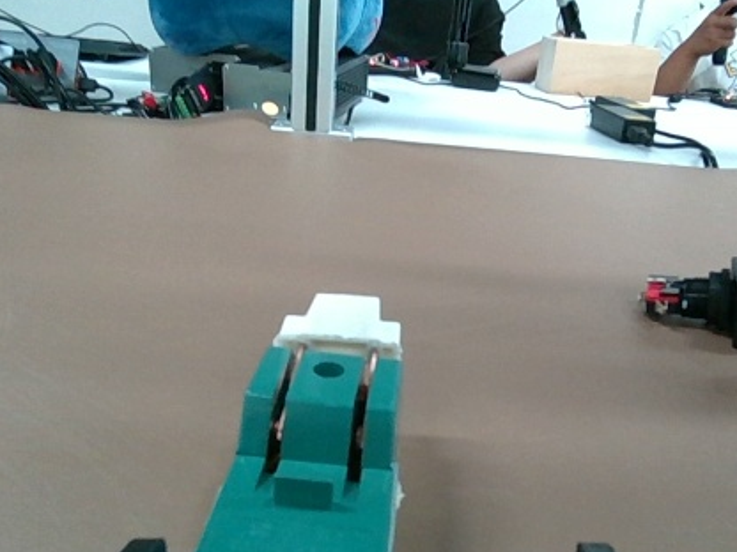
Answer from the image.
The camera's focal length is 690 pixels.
Depth of the spot at pixel (270,53) from the viewer? (Unit: centimetres)
Close to 82.5 cm.
Distance from the spot at pixel (736,312) to the spot at pixel (61,469)? (Unit: centimetres)
My estimate is 30.4 cm.
the camera and the spot at pixel (734,101) more than 60 cm apart? Yes or no?
Yes.
How much extra distance from the camera does the spot at pixel (303,151) have compared with the spot at pixel (186,236)? (Unit: centimetres)
The spot at pixel (303,151) is 21.2 cm farther back.
What's the camera depth reading for the spot at pixel (718,227)? (Unit: centimetres)
Looks like 52.3 cm.
How far away from the viewer does the spot at pixel (61,469) sit? (Unit: centimetres)
The camera is 22.3 cm from the spot at pixel (61,469).
